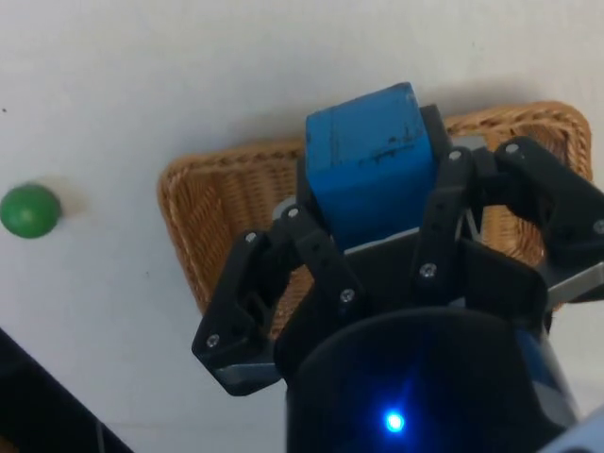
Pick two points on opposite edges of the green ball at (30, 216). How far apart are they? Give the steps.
Physical size ≈ 4.3 cm
Edges: (30, 184), (30, 238)
Apparent size = 238 - 184 = 54 px
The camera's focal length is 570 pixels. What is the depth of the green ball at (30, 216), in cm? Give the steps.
Depth = focal length × physical size / apparent size = 570 × 4.3 / 54 = 45.4 cm
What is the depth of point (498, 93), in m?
0.416
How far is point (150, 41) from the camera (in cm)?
39.8
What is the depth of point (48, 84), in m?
0.420
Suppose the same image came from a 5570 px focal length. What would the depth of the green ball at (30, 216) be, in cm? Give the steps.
Depth = focal length × physical size / apparent size = 5570 × 4.3 / 54 = 443.5 cm
